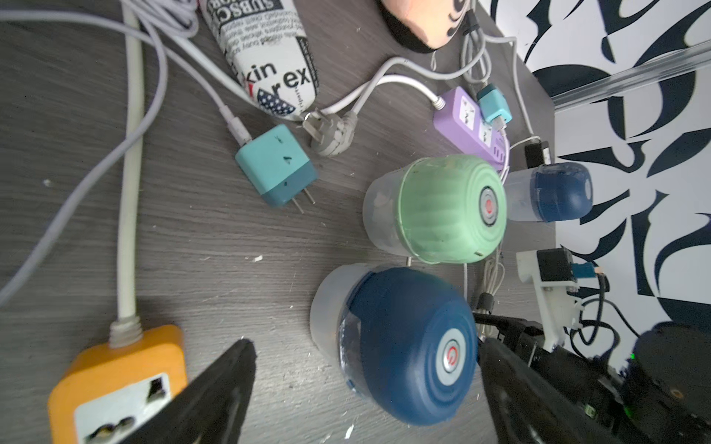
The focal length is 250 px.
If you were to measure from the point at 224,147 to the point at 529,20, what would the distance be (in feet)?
2.10

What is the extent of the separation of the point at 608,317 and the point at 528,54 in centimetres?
60.2

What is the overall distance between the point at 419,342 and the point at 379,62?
0.880ft

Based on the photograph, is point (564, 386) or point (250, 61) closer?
point (250, 61)

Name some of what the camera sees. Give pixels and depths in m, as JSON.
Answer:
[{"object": "teal plug adapter", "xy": [275, 165], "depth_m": 0.176}]

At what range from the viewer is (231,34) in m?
0.16

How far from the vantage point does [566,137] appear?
27.40 inches

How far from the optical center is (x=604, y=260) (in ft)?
1.94

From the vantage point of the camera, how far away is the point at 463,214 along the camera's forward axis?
16.9cm

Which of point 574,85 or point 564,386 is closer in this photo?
point 564,386

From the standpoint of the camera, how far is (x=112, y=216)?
0.468 feet

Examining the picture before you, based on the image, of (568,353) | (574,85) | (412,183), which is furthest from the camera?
(574,85)

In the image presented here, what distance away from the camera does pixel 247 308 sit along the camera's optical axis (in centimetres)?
18.4

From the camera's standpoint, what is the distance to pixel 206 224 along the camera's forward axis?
0.561 feet

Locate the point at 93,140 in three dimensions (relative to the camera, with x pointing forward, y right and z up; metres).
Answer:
(0.139, -0.151, 0.038)

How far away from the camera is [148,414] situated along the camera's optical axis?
124mm

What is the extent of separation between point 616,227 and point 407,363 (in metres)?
0.74

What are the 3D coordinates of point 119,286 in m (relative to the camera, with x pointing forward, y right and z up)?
(0.140, -0.137, -0.038)
